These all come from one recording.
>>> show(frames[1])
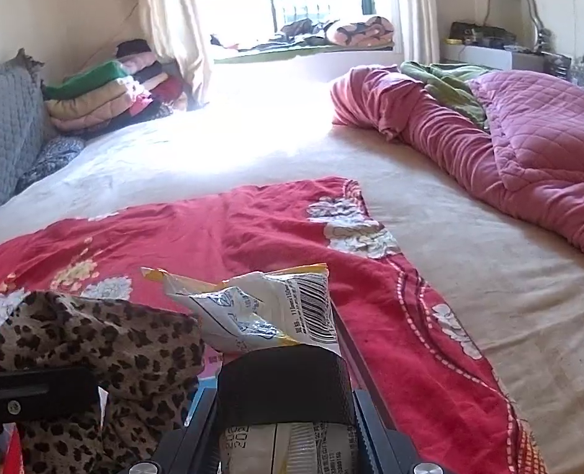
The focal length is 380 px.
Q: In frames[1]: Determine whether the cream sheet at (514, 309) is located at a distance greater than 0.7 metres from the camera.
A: No
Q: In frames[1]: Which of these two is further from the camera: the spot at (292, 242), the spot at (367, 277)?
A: Probably the spot at (292, 242).
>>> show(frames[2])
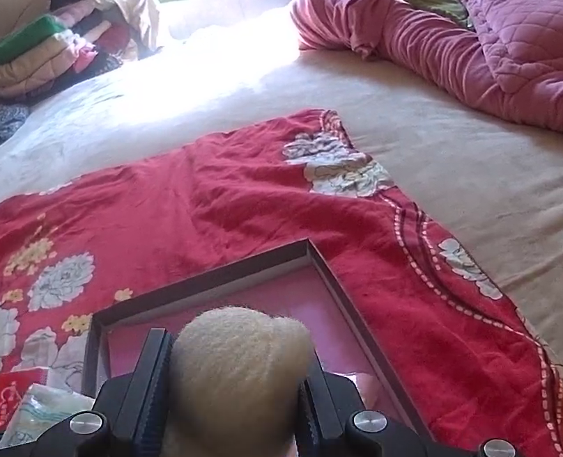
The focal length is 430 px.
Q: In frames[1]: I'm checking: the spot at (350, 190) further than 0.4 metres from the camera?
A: Yes
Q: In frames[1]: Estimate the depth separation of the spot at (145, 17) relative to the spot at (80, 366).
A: 2.145 metres more distance.
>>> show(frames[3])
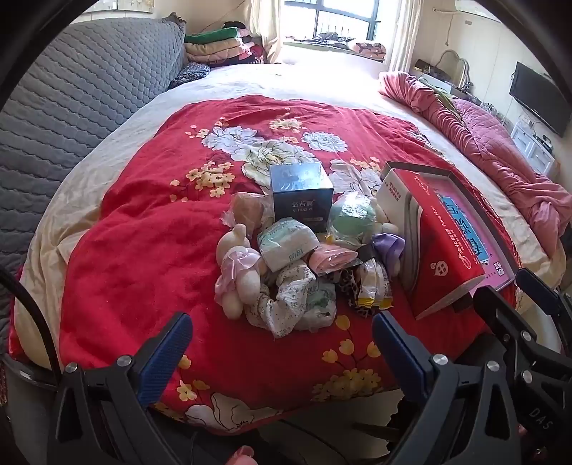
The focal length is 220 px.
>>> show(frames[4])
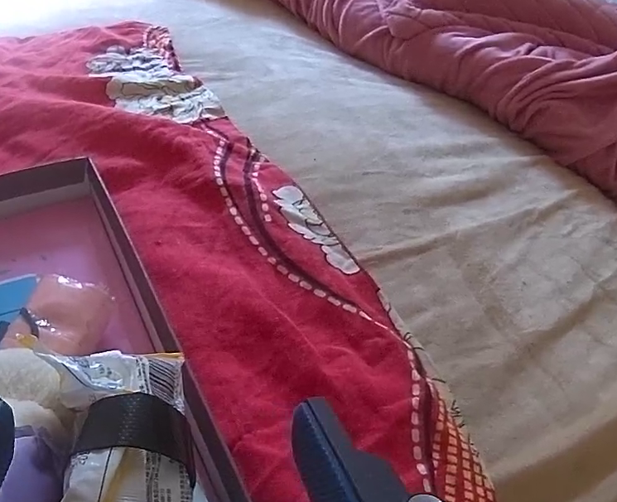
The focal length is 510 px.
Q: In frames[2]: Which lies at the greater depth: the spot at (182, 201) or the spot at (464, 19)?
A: The spot at (464, 19), it's more distant.
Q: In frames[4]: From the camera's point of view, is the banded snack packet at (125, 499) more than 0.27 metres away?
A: No
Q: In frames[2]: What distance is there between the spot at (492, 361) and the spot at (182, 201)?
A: Approximately 0.442 metres.
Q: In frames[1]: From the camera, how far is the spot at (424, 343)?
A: The depth is 0.356 metres.
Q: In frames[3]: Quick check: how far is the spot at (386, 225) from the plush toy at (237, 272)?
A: Around 0.181 metres.
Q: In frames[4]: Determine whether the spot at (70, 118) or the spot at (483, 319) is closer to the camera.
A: That would be the spot at (483, 319).
